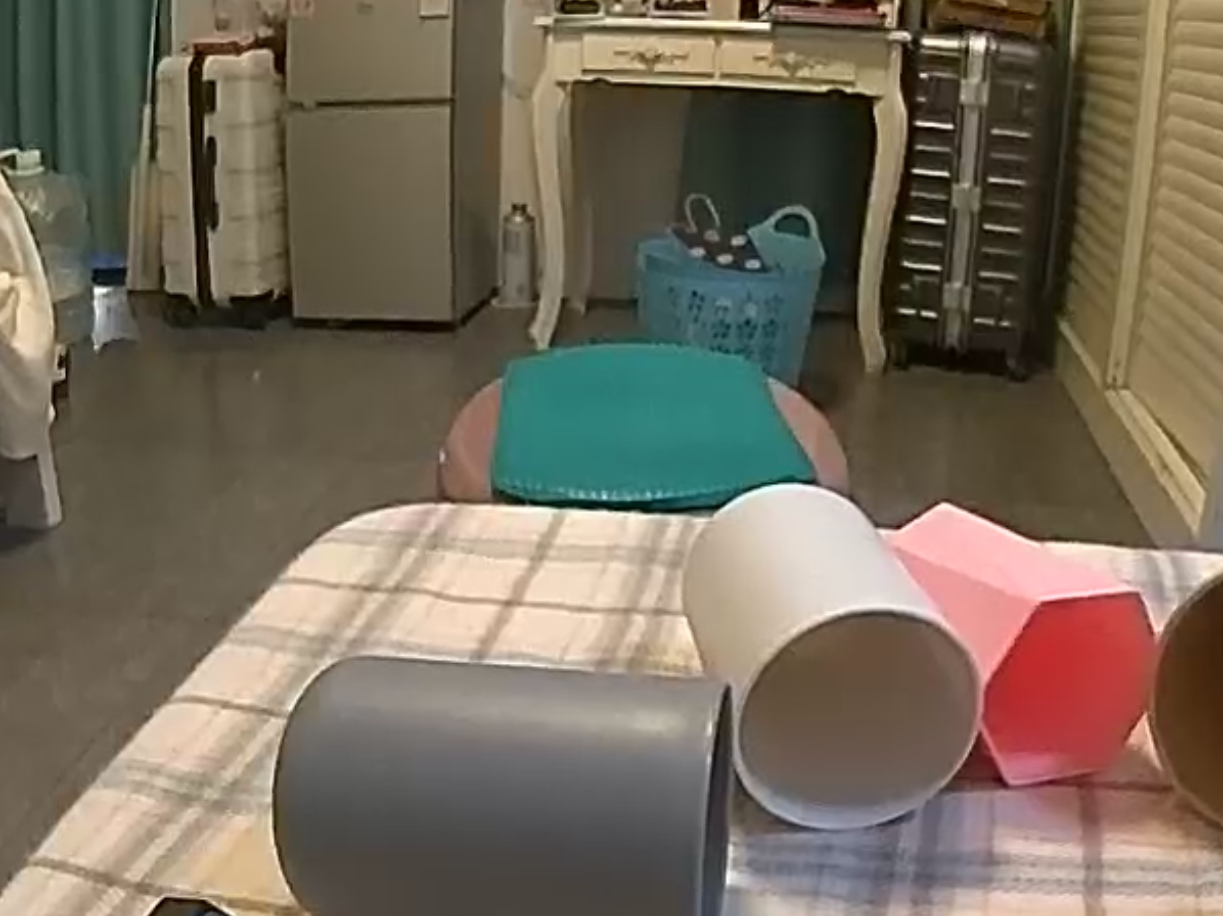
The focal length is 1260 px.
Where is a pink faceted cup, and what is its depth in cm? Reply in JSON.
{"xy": [1023, 663], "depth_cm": 35.3}
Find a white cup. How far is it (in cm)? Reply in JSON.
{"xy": [829, 679], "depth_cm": 33.7}
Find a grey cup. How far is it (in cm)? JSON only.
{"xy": [504, 841], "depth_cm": 26.1}
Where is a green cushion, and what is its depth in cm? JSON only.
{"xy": [653, 428], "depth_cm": 78.6}
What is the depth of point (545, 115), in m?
2.428
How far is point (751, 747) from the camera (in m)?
0.336
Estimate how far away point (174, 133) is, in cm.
255.9
